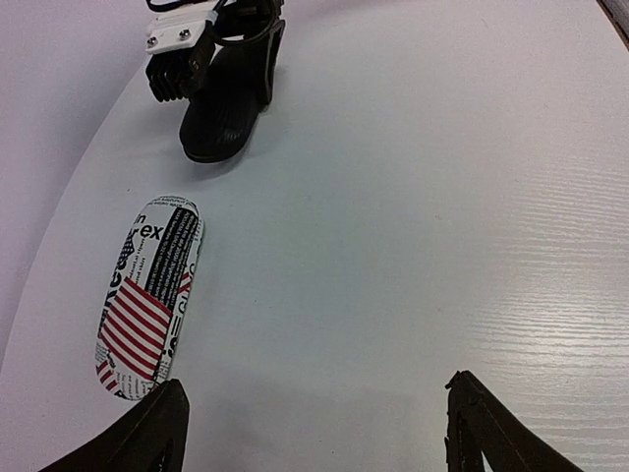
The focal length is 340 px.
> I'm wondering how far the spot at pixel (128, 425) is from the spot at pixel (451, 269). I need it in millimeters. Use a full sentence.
From the spot at pixel (451, 269) to the spot at pixel (128, 425) it is 172 millimeters.
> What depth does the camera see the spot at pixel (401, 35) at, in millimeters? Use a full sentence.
From where the picture was taken, the spot at pixel (401, 35) is about 283 millimeters away.
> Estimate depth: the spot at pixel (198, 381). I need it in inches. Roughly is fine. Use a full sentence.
The estimated depth of the spot at pixel (198, 381) from the camera is 8 inches.
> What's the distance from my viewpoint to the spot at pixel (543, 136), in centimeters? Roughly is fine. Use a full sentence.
In camera coordinates, the spot at pixel (543, 136) has a depth of 19 centimeters.
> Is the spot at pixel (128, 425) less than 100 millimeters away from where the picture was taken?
Yes
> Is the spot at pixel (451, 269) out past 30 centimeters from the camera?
No
